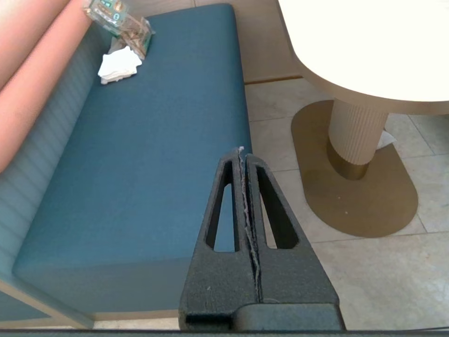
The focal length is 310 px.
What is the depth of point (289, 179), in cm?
122.6
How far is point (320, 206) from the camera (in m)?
1.12
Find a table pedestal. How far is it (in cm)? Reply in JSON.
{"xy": [358, 185], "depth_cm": 115.9}
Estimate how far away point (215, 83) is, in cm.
95.0
